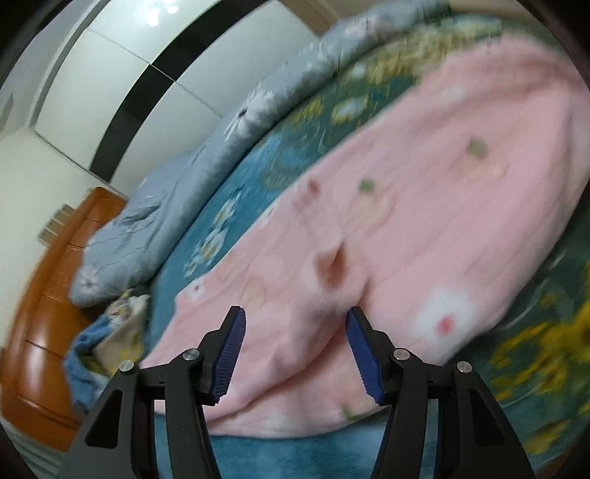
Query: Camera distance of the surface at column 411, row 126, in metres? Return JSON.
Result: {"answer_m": 0.161}
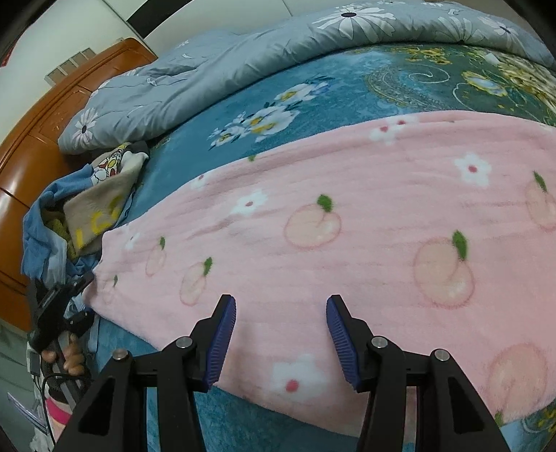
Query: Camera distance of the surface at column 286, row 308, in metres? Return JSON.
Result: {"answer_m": 0.136}
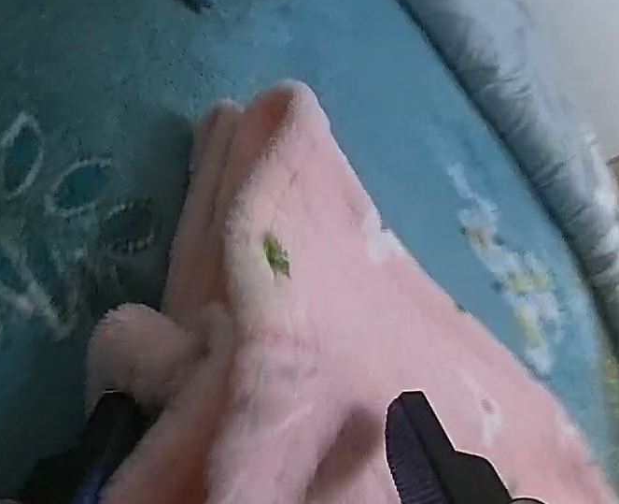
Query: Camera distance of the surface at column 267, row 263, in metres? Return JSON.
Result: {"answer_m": 0.130}
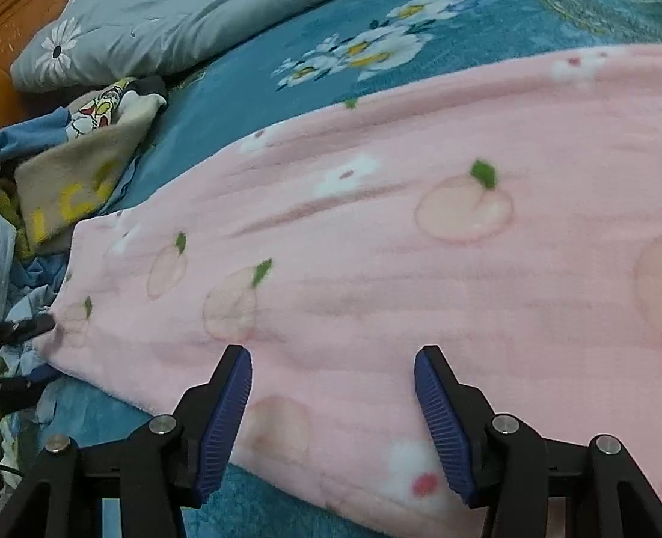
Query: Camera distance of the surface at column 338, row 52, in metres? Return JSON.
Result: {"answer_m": 0.336}
